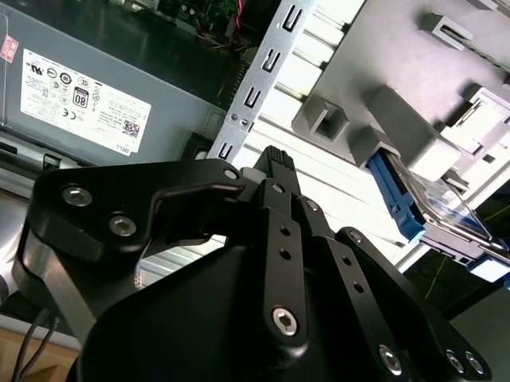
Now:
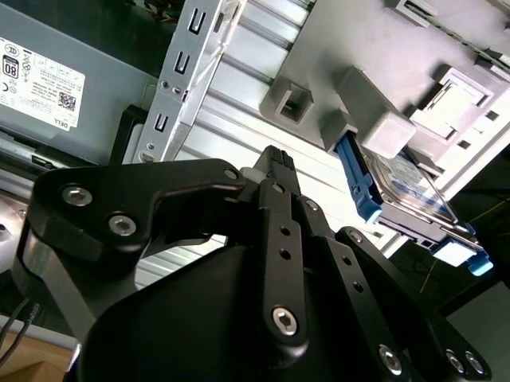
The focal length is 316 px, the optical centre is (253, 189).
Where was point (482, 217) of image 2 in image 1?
[490, 219]
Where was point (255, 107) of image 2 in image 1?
[290, 124]
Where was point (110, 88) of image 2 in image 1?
[174, 117]
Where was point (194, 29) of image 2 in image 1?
[268, 67]
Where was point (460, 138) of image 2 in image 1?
[486, 153]
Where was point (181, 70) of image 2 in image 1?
[250, 104]
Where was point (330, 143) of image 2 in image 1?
[362, 159]
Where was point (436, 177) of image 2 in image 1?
[463, 191]
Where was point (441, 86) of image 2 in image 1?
[471, 104]
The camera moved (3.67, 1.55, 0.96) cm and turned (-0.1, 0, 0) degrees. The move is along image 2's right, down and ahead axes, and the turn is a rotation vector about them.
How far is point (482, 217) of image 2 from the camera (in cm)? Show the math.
Same point in image 1: (490, 219)
Lens distortion: small
With the camera's turn undone = (490, 219) rotated by (0.1, 0, 0) degrees = (490, 218)
Disparity in x = 490 − 482 = 8 px, too small to triangulate
Depth ≈ 141.0 cm
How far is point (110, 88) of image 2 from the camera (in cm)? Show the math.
Same point in image 1: (174, 117)
Lens distortion: small
With the camera's turn undone = (174, 117) rotated by (0.1, 0, 0) degrees = (174, 116)
Disparity in x = 174 − 110 = 64 px
Pixels from centre = 174 − 253 = -79 px
Depth = (focal length × move right − pixels from centre × move ahead) / disparity = (316 × 3.67 − (-79) × 0.96) / 64 = (1159.72 − (-75.84)) / 64 = 1235.56 / 64 = 19.3 cm
